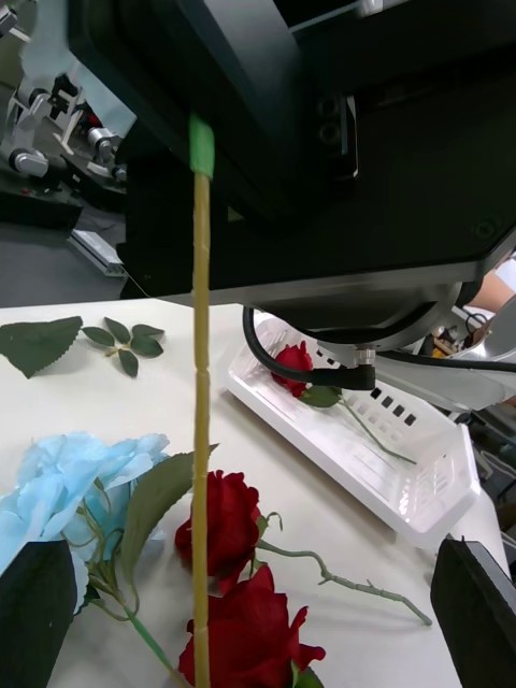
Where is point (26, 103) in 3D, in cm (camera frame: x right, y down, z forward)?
(-125.5, -131.9, 228.0)

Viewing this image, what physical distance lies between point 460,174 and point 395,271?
0.023 meters

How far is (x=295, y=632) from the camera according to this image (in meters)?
0.266

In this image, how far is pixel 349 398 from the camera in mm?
783

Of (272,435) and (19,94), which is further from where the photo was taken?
(19,94)

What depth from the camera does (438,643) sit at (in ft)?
1.416

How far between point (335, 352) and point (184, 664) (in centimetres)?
22.3

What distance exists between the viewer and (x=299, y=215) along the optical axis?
0.101m

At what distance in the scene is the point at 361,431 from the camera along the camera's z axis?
2.440 ft

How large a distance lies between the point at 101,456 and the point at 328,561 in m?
0.291

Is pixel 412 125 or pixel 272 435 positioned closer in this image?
pixel 412 125

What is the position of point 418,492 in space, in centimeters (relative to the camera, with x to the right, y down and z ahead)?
(24.7, 22.6, 63.5)

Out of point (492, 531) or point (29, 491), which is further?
point (492, 531)

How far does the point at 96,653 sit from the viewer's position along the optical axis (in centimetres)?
26.1

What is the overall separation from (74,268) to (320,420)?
7.114 ft

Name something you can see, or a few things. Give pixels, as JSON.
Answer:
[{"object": "thin stem", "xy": [201, 430]}]

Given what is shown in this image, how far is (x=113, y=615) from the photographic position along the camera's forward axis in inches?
11.08

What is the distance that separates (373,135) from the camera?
0.307ft
